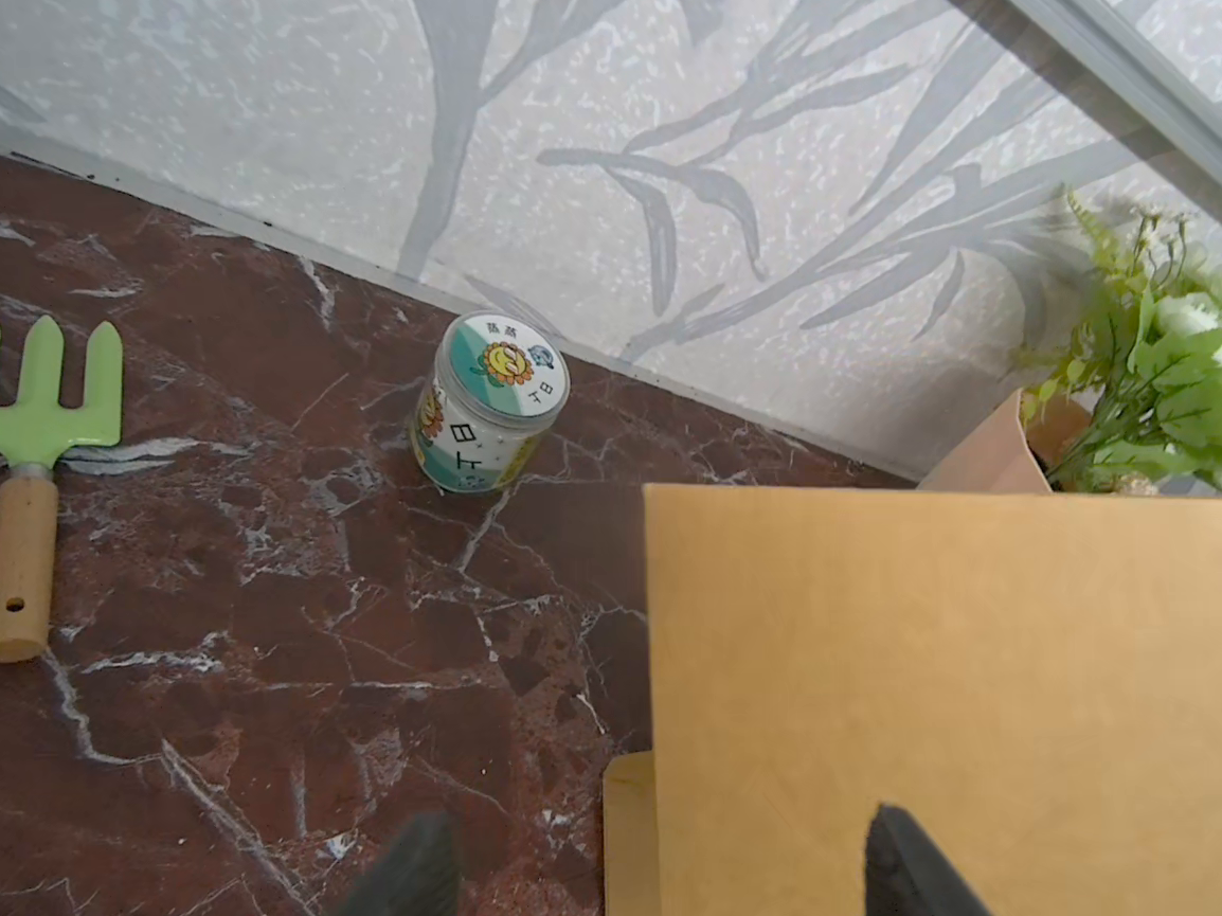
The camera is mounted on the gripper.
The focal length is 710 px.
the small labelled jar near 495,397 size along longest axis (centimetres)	11.4
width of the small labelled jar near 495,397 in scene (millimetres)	77
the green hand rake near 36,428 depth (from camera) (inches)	14.2
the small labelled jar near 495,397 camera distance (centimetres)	42.7
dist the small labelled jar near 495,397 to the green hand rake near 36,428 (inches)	9.0
